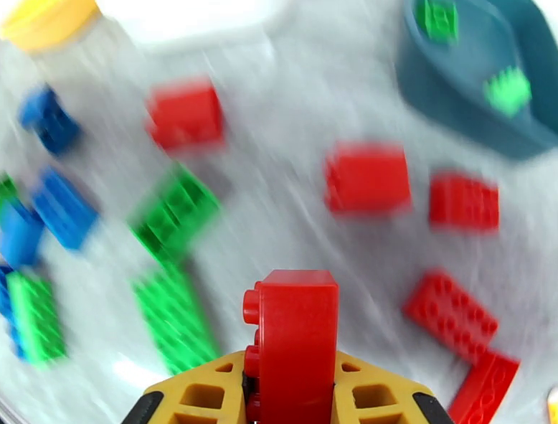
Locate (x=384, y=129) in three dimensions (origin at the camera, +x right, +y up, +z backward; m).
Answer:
(0.071, 0.056, -0.190)

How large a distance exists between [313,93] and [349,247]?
0.348ft

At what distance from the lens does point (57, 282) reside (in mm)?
173

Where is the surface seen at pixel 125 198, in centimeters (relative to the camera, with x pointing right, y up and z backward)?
(-10.4, 0.9, -18.5)

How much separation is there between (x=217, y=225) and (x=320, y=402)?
0.130m

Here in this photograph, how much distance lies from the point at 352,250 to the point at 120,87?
214mm

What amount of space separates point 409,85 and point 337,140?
0.208ft

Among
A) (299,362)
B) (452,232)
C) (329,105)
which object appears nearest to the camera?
(299,362)

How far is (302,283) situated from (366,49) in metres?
0.209

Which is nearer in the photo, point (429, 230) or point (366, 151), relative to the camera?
point (366, 151)

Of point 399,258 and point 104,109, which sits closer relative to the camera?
point 399,258

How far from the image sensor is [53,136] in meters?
0.176

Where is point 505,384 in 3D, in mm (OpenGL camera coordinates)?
(151, -115, -128)

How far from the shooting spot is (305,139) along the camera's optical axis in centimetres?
18.9

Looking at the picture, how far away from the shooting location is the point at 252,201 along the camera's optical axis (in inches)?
7.16

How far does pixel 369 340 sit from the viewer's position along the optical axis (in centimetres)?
16.2

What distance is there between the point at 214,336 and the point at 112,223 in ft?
0.331

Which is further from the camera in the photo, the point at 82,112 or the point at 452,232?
the point at 82,112

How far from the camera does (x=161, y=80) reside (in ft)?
0.668

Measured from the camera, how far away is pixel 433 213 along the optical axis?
0.173 m

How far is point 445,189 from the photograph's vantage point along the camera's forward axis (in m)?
0.166

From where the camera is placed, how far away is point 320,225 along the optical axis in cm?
17.8

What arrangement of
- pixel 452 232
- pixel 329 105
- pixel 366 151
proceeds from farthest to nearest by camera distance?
pixel 329 105 > pixel 452 232 > pixel 366 151
